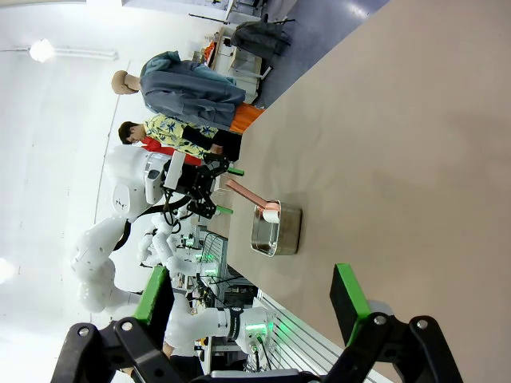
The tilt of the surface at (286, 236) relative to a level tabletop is 76 deg.
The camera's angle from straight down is 72 deg.
